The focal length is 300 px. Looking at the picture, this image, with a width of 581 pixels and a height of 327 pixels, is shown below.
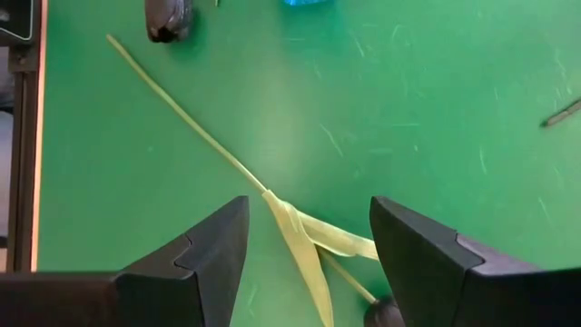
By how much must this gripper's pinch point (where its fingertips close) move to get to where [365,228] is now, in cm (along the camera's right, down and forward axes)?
(4.5, 3.1, 10.6)

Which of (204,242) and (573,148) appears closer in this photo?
(204,242)

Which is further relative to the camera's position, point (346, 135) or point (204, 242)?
point (346, 135)

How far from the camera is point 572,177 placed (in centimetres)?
21.1

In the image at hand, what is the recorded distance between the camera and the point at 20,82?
23.9cm

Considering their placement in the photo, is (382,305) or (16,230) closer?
(382,305)

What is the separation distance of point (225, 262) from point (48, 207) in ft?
0.755

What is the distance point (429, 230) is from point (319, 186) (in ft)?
0.475

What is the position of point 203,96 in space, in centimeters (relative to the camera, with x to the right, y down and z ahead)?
(-6.7, -5.0, 22.9)

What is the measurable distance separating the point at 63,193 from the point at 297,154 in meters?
0.186

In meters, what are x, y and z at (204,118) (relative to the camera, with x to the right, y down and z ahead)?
(-0.066, -0.033, 0.228)

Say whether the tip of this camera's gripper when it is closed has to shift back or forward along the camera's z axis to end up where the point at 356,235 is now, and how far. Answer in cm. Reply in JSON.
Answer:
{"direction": "forward", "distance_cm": 9.1}

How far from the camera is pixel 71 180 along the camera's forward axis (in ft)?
0.750

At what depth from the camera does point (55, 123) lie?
23.3 cm

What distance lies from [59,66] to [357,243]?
0.271 m

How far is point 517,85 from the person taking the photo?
21.8cm

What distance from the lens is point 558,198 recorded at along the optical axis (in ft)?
0.690

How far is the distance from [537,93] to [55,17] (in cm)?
38.7

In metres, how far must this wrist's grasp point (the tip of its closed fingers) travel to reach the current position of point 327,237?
0.100

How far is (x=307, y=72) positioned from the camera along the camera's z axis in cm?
22.7

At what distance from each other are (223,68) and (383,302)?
0.203 metres

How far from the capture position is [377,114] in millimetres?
222

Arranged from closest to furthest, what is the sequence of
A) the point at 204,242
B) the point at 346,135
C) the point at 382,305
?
the point at 204,242 < the point at 382,305 < the point at 346,135

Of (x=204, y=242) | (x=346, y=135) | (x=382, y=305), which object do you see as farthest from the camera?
(x=346, y=135)

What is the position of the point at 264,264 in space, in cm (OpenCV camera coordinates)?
(-1.9, 7.7, 21.7)

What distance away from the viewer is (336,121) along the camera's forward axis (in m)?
0.223

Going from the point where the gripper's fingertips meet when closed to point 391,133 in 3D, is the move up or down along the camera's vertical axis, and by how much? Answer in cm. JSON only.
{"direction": "up", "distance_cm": 3.9}
